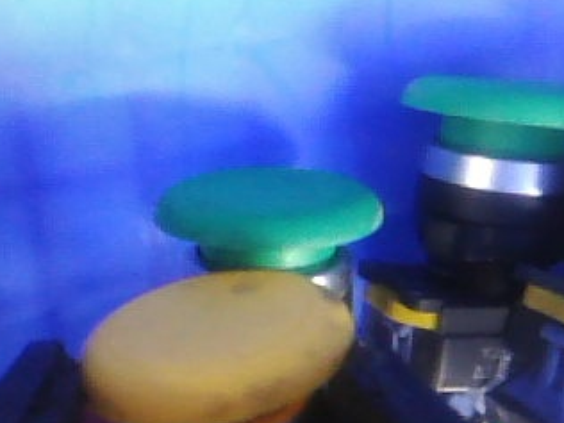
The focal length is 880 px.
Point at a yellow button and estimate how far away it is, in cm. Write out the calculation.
Location: (218, 350)
Edges: (84, 373), (351, 328)
Apparent size = √((351 - 84)² + (373 - 328)²) = 271 px
Actual size ≈ 3.5 cm
Distance from the camera = focal length × actual size / apparent size = 880 × 3.5 / 271 = 11.4 cm
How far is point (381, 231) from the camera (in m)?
0.174
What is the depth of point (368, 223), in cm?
13.4
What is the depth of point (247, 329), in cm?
11.2
